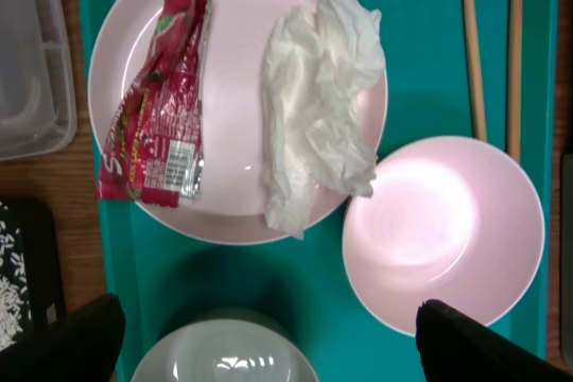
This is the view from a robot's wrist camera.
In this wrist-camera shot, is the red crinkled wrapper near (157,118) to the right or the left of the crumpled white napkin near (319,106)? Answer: left
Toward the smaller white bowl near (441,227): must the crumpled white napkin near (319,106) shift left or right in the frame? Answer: right
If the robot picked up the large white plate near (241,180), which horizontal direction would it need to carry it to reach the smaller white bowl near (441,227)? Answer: right
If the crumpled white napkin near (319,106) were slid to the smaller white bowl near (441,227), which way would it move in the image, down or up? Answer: down
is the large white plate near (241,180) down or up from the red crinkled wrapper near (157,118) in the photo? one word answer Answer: down
